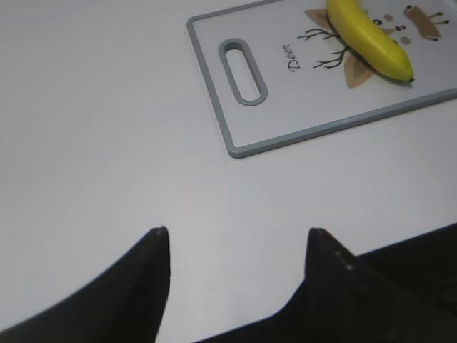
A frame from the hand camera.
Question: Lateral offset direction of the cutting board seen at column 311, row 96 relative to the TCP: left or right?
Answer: right

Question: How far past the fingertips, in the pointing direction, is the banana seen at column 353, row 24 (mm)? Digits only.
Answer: 344

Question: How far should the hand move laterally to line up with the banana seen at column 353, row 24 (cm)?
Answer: right 14

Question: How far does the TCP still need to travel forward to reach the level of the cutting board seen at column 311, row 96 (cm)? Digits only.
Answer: 31

